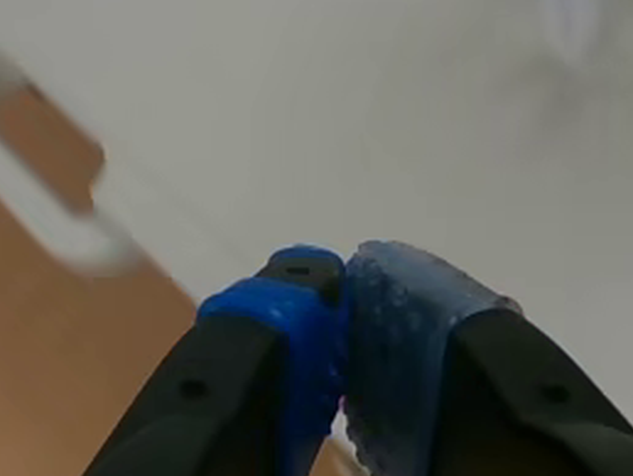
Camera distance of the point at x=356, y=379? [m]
Somewhere near 0.126 m.
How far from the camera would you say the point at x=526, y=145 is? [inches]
The point at x=526, y=145 sits about 12.3 in away.
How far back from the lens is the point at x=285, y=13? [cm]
Roughly 36.9 cm from the viewpoint.
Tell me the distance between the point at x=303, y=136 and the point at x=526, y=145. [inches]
About 3.1 in apart.
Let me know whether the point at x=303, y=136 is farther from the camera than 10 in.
yes
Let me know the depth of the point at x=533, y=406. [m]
Close to 0.090 m.
